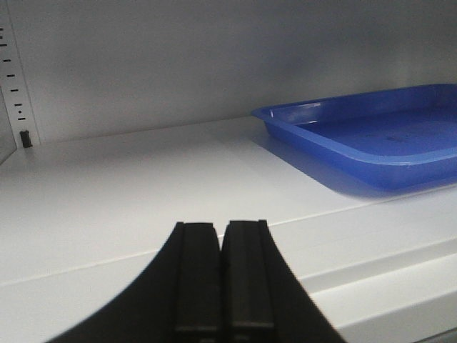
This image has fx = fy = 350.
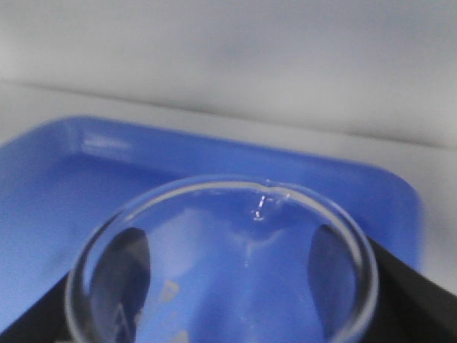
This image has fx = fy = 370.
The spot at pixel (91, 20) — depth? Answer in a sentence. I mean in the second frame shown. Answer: It's roughly 43.6 centimeters from the lens.
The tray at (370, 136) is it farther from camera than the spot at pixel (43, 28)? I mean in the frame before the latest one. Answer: no
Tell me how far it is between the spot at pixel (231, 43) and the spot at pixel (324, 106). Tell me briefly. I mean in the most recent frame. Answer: Roughly 11.4 centimeters.
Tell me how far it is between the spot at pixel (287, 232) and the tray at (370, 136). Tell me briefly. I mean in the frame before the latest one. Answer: 24.2 centimeters or so.
